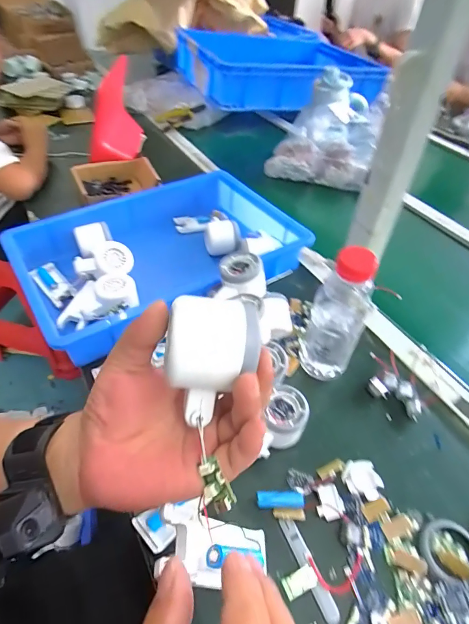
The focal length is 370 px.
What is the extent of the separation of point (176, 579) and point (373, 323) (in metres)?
0.468

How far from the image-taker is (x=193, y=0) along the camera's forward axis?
1.206 meters

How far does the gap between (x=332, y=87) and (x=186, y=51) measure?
56.9cm

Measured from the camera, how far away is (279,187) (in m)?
0.934

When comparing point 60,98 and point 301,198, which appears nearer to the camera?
point 301,198

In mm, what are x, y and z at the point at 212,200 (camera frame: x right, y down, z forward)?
(-45, -221, 734)

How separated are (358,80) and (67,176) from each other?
93.2cm

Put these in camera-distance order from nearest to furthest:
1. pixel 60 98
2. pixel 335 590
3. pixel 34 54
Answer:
pixel 335 590, pixel 60 98, pixel 34 54

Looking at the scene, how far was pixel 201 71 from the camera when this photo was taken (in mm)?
1087

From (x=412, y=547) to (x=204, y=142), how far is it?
1121 mm

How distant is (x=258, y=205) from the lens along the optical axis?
68.2 centimetres

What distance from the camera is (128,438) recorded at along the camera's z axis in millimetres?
241

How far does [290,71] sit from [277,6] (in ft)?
3.927

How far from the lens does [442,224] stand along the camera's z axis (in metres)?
0.762

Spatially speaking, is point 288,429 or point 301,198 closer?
point 288,429

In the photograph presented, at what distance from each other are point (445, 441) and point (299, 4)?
2.328 m

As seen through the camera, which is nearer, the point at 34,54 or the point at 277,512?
the point at 277,512

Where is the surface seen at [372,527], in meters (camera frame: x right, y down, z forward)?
(0.145, 0.226, 0.387)

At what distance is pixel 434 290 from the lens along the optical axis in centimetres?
80.1

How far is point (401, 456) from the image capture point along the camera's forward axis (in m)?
0.453

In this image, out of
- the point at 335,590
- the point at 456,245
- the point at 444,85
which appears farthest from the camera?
the point at 456,245

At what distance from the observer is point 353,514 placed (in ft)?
1.288

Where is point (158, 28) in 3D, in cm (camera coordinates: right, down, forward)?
(-25.1, -94.0, 122.3)
